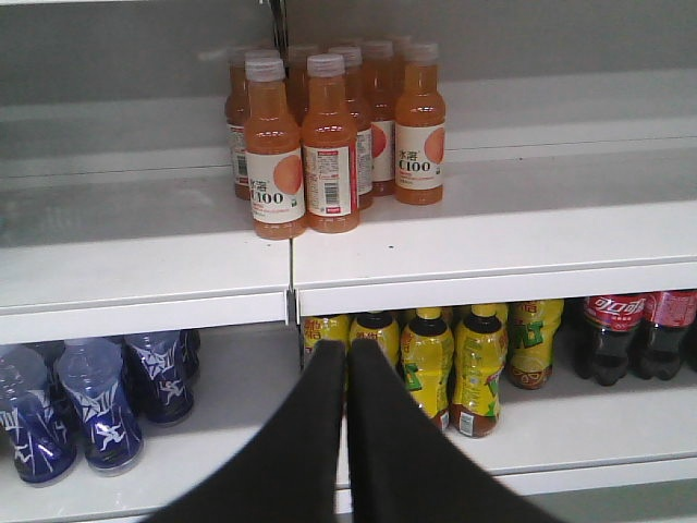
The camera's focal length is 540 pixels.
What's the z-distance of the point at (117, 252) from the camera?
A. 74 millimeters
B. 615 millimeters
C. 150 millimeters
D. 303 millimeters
B.
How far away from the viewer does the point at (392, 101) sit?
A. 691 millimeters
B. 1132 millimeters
A.
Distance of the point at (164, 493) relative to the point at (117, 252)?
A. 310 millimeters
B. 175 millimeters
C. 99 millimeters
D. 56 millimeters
A.
